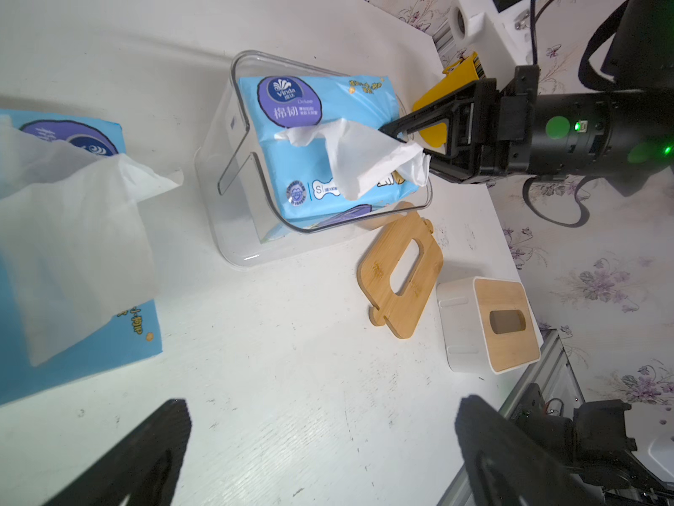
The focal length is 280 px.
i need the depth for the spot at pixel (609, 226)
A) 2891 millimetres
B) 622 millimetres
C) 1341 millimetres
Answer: B
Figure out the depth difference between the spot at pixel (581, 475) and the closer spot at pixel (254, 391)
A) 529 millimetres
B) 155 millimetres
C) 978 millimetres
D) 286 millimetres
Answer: B
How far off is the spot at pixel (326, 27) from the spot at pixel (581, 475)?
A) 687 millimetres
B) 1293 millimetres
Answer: A
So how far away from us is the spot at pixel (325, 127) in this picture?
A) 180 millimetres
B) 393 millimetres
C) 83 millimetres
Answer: A
